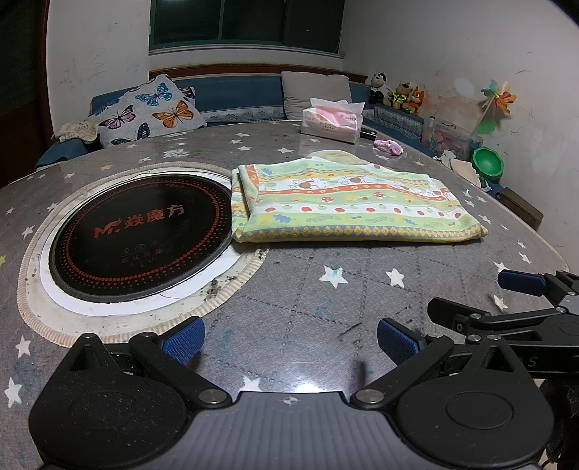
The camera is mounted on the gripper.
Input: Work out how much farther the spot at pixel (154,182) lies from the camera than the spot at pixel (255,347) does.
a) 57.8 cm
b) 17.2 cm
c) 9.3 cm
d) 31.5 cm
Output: b) 17.2 cm
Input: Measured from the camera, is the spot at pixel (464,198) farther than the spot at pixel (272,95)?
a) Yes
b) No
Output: b) No
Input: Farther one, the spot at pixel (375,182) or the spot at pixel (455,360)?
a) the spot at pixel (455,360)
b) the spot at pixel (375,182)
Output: b) the spot at pixel (375,182)
